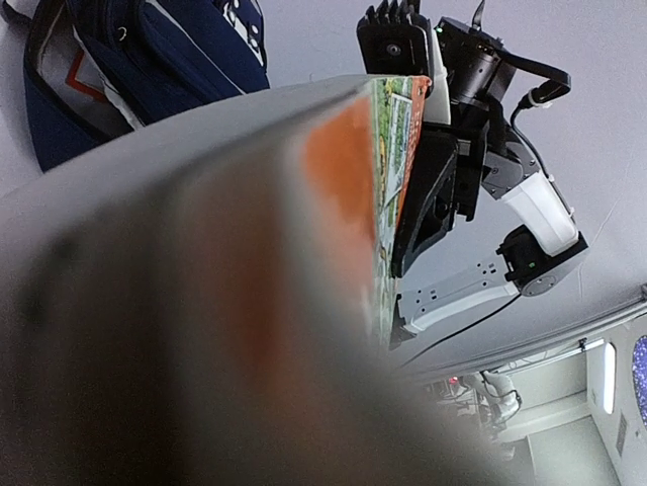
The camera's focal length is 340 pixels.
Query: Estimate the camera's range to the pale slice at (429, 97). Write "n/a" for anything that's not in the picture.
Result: n/a
Query: Work out how far the spot at pixel (500, 331) is from the spot at pixel (478, 163).
Result: about 0.673 m
